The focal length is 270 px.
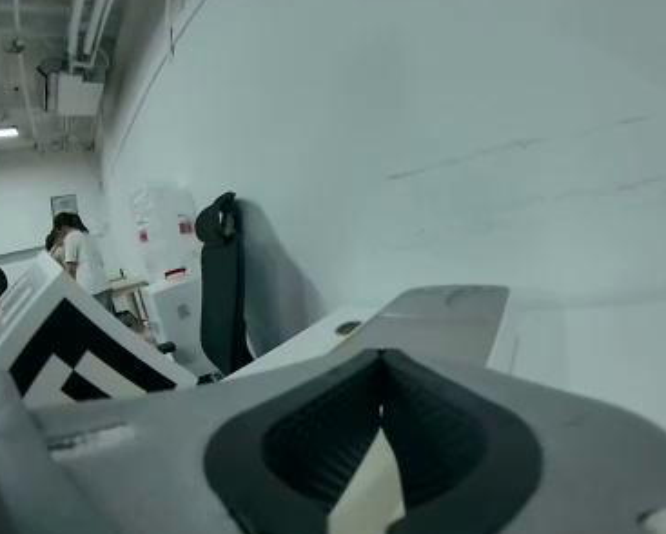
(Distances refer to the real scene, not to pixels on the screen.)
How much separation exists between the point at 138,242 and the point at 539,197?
5.221 feet

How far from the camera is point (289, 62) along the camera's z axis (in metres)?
0.672

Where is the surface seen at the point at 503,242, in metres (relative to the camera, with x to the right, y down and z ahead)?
(0.322, -0.037, 0.457)

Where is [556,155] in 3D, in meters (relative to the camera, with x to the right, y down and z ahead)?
(0.379, -0.179, 0.345)

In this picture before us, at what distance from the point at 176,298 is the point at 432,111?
4.327 ft

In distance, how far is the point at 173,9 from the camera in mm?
1169

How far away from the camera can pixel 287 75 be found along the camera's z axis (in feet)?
2.265

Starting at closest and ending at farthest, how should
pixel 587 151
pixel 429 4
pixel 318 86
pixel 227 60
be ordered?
1. pixel 587 151
2. pixel 429 4
3. pixel 318 86
4. pixel 227 60

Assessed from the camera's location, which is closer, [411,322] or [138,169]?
[411,322]

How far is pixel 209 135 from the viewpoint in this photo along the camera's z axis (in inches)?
41.97

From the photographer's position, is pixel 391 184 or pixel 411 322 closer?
pixel 411 322

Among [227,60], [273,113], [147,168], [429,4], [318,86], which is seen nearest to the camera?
[429,4]

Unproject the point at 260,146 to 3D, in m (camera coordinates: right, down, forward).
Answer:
(-0.251, -0.389, 0.850)

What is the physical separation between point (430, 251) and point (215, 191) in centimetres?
96.6

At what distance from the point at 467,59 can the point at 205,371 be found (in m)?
1.623

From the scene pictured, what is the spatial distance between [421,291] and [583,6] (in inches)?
23.86

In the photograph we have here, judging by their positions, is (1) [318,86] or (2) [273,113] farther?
(2) [273,113]

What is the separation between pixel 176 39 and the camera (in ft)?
3.801

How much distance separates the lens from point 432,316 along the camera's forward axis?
384 mm

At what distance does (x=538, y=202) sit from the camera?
39.2 centimetres

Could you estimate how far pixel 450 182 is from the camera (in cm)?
49.1

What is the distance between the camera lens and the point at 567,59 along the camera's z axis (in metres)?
0.271

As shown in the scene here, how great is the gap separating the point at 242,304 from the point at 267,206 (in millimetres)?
324
